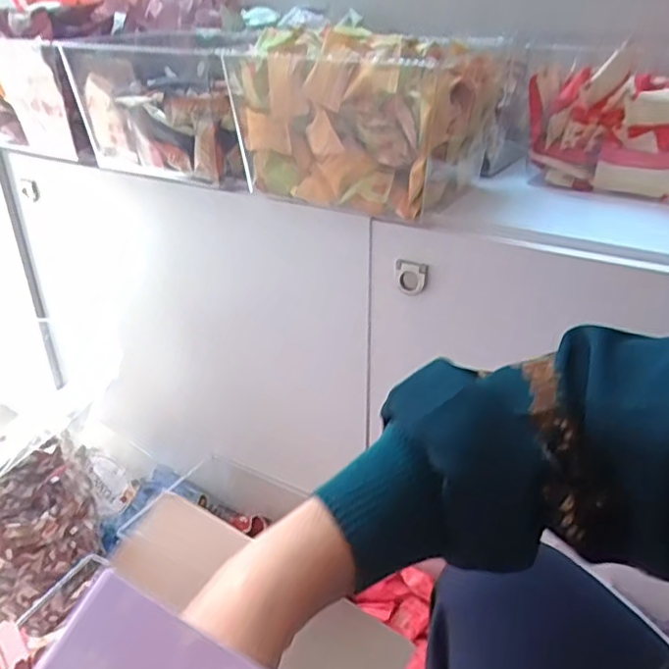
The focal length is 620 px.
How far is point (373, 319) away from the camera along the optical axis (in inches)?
28.77

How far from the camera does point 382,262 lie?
67.8 cm

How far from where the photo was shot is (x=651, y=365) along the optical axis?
0.937 feet

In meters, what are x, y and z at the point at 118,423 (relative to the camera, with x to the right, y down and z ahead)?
(-0.385, 0.158, 1.113)

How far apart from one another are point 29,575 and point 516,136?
845mm

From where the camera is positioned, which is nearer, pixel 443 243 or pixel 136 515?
pixel 443 243

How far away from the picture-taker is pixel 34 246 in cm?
101.7

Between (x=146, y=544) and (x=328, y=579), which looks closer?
(x=328, y=579)

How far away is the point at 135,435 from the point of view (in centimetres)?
110.0

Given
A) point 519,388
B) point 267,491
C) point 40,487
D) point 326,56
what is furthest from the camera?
point 267,491

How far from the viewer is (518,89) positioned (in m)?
0.886

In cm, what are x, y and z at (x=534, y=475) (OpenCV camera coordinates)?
(9.0, 6.4, 28.2)

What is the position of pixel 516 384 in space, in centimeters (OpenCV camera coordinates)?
(9.0, 2.5, 30.9)

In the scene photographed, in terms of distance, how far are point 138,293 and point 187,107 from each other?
357 millimetres

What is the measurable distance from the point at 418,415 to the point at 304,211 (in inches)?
17.53

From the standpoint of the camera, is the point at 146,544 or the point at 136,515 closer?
the point at 146,544

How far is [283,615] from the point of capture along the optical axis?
9.51 inches

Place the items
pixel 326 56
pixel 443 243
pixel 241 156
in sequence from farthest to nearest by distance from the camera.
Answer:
pixel 241 156 > pixel 443 243 > pixel 326 56

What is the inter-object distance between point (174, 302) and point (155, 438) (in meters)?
0.279

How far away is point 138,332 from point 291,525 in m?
0.802

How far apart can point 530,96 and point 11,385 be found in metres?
1.107

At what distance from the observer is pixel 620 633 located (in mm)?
448

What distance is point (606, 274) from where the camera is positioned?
22.58 inches
